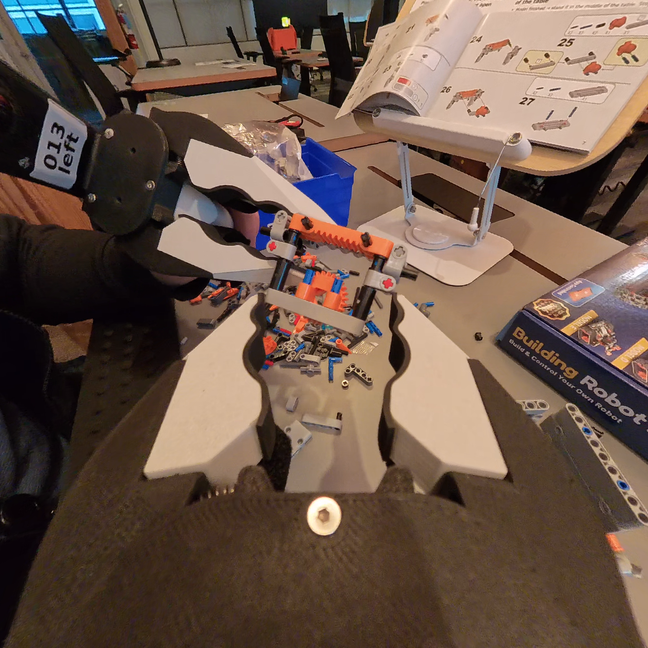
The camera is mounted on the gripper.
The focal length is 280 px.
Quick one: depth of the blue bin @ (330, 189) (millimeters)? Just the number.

460

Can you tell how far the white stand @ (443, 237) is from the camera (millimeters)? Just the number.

468

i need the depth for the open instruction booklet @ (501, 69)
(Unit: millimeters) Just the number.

308

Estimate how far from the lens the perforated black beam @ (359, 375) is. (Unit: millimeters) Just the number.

302

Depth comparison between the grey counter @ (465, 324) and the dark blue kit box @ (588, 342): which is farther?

grey counter

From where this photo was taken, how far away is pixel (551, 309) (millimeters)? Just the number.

277

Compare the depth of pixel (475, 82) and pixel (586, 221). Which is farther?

pixel (586, 221)

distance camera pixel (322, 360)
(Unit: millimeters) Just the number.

328

